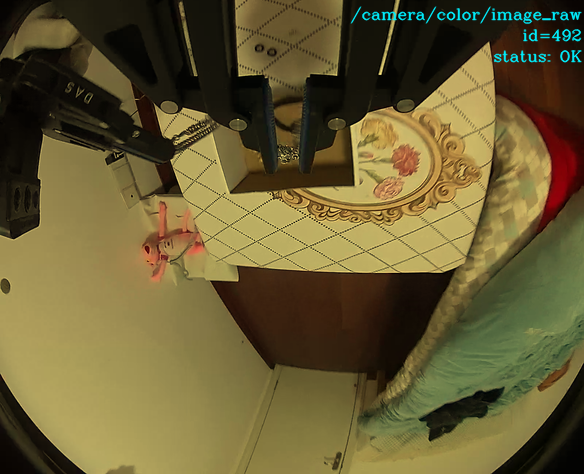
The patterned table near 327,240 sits 41cm from the camera.
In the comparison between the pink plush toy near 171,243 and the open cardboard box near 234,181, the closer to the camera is the open cardboard box.
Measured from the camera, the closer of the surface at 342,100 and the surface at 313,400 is the surface at 342,100.
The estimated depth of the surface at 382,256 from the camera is 40cm.
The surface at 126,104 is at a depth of 65cm.
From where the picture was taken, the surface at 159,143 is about 14cm away.
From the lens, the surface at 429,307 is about 106cm away.
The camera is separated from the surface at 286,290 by 126cm.
